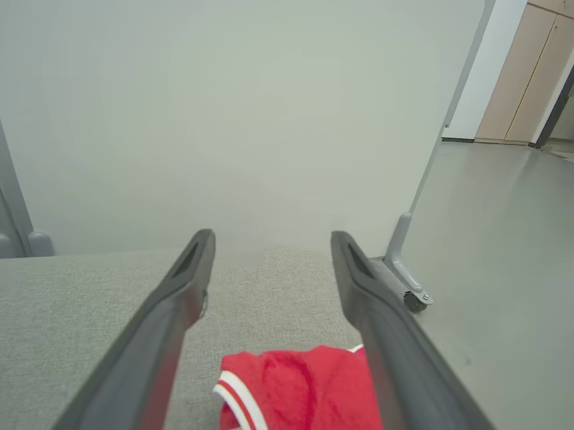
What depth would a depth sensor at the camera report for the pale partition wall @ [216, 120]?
approx. 59.0 cm
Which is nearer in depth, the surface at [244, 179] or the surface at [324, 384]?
the surface at [324, 384]
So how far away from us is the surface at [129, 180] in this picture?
approx. 58.8 cm
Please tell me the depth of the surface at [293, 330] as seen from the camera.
approx. 30.8 cm
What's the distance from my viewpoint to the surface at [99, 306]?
approx. 28.2 cm
